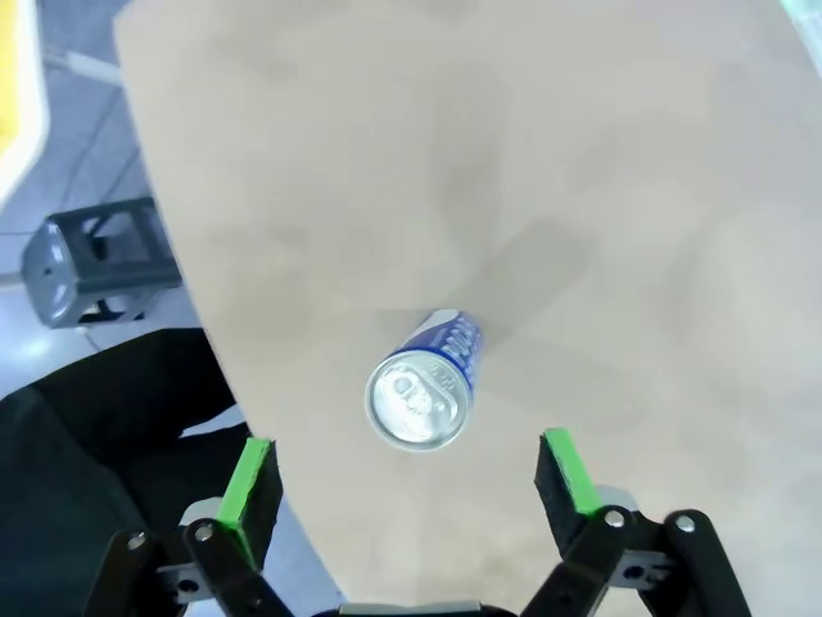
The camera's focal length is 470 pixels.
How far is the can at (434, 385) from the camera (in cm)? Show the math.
Physical size ~ 4.8 cm
Opposite edges: (396, 347), (466, 417)
Size in the image = sqrt((466 - 396)**2 + (417 - 347)**2) = 99 px
Distance from the camera = focal length * physical size / size in the image = 470 * 4.8 / 99 = 22.8 cm
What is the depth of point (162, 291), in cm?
137.4
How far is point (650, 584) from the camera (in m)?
0.09
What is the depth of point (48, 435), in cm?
45.8
